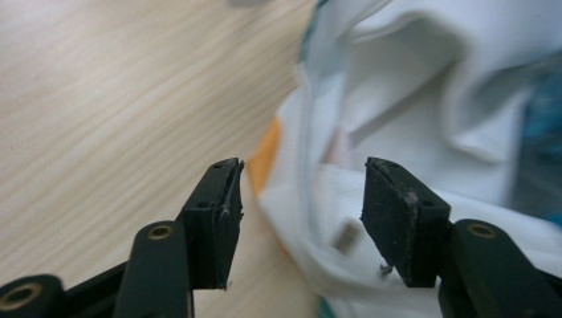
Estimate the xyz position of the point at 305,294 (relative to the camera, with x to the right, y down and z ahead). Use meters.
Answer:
(0.013, 0.073, 0.155)

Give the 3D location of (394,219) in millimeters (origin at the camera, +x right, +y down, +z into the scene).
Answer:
(33, 17, 83)

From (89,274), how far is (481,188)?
0.232m

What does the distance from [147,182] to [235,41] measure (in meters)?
0.129

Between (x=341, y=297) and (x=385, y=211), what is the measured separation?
0.081 meters

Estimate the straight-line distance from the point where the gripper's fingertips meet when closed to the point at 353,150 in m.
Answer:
0.085

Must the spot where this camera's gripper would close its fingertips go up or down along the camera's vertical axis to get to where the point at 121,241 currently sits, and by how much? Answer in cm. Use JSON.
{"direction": "down", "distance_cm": 4.0}

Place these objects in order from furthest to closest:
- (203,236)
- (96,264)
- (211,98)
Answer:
(211,98)
(96,264)
(203,236)

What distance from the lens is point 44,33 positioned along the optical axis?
230 millimetres

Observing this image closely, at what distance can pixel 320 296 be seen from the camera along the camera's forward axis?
0.154 m

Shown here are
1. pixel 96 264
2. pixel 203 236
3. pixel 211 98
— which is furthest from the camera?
pixel 211 98

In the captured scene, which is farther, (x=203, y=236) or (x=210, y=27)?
(x=210, y=27)

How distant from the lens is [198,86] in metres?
0.211

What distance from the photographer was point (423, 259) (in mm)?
74

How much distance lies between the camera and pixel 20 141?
19.0 centimetres

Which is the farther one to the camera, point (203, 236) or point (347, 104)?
point (347, 104)

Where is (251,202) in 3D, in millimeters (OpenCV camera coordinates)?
(-18, 26, 177)

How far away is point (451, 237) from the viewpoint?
6.9 centimetres

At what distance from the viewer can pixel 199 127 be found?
196 mm

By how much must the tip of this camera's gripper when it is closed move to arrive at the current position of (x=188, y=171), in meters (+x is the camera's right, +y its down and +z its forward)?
(-0.068, 0.000, 0.069)

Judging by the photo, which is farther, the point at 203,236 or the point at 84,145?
the point at 84,145

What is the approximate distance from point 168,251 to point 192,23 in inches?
8.93

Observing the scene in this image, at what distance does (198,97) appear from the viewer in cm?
20.7

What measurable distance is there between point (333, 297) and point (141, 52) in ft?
0.722

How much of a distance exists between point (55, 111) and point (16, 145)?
31 mm

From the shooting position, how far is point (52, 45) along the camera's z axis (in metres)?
0.225

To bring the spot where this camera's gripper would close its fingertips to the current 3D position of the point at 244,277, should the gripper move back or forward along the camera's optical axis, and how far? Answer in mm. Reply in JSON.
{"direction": "forward", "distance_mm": 45}
